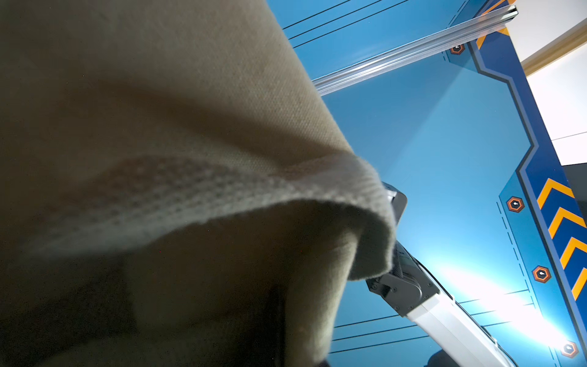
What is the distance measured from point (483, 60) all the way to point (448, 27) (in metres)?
0.153

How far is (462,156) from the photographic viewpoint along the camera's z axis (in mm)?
650

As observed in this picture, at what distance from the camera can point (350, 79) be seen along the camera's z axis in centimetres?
70.7

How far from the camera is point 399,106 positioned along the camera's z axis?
2.280 feet

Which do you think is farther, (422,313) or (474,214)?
(474,214)

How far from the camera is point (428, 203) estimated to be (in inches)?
26.00

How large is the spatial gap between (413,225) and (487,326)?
333mm

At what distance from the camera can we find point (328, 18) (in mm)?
486

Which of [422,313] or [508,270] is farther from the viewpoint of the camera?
[508,270]

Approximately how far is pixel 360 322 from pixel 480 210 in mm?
502

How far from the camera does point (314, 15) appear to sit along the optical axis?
467mm

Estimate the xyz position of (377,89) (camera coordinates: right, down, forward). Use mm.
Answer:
(314, -296, 711)

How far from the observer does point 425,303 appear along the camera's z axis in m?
0.258

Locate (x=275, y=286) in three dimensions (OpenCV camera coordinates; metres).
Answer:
(-0.005, 0.042, 0.087)

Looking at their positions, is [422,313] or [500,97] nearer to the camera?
[422,313]

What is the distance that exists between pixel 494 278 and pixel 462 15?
2.422 ft

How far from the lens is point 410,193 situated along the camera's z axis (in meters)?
0.673

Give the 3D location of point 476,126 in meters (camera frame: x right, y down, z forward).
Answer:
(0.600, -0.158, 0.648)

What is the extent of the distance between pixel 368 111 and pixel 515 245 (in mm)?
578

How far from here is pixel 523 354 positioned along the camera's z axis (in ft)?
1.930

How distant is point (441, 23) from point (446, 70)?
132 millimetres
